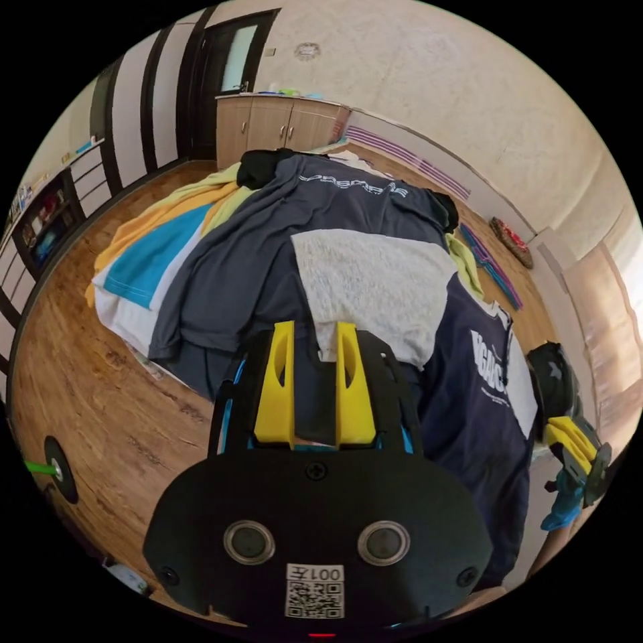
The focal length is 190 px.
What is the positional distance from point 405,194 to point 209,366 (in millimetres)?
538

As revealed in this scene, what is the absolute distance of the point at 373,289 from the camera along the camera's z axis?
21.6cm

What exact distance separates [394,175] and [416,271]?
1.177 metres

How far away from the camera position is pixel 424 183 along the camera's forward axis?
1.145 metres

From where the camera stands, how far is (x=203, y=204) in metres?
0.257

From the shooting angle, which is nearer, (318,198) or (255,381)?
(255,381)

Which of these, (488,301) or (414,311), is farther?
(488,301)

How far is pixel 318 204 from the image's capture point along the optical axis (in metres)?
0.323

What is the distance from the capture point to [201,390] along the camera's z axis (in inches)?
7.59

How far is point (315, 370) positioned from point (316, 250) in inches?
5.53

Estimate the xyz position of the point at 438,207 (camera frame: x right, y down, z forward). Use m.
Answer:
(0.284, -0.293, 0.362)

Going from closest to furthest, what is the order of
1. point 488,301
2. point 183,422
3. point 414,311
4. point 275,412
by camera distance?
point 275,412, point 414,311, point 488,301, point 183,422

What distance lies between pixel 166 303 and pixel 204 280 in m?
0.057

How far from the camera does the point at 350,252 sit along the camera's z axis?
0.728 ft

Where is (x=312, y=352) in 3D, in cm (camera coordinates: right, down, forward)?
(-1.4, 3.1, 21.5)

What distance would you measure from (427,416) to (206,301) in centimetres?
31.6

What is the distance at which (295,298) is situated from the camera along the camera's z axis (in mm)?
221

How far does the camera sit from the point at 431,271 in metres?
0.289

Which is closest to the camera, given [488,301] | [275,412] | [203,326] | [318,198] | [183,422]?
[275,412]

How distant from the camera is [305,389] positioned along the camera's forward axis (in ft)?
0.667

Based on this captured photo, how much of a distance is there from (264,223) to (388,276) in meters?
0.200

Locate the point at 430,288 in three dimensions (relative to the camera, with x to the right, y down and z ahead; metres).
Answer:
(0.165, -0.058, 0.262)
